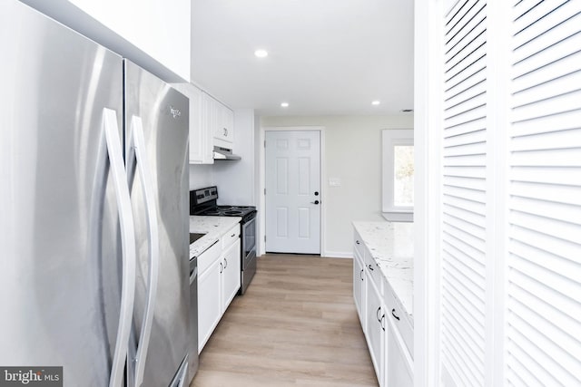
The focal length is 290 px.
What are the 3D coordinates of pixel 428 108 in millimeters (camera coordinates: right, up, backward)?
(410, 254, -857)

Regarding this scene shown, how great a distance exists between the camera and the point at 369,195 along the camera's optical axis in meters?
4.56

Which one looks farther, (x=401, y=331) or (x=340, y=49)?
(x=340, y=49)

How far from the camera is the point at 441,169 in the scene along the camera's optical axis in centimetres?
81

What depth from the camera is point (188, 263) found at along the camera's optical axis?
52.0 inches

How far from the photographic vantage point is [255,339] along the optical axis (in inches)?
92.5

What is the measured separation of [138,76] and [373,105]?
3.43 m

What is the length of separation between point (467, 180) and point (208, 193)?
3.44m

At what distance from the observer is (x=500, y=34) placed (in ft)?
1.74

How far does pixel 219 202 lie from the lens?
4188 mm

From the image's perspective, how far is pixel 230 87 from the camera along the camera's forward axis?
118 inches

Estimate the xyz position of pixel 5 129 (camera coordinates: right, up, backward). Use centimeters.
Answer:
(-49, 11, -50)

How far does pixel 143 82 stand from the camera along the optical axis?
2.98 ft

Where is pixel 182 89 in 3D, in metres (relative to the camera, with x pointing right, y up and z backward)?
(-0.94, 0.91, -2.52)

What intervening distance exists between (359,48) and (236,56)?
0.92 meters

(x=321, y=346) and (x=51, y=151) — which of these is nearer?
(x=51, y=151)

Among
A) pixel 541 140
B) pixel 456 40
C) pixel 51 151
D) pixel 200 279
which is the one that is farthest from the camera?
pixel 200 279

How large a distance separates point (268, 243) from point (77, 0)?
433 cm

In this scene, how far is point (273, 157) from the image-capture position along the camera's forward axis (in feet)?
15.5

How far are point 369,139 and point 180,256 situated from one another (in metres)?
3.89

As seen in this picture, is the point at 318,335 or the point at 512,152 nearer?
the point at 512,152

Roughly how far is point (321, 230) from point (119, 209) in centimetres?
410

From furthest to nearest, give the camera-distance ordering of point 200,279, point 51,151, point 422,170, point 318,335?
point 318,335
point 200,279
point 422,170
point 51,151
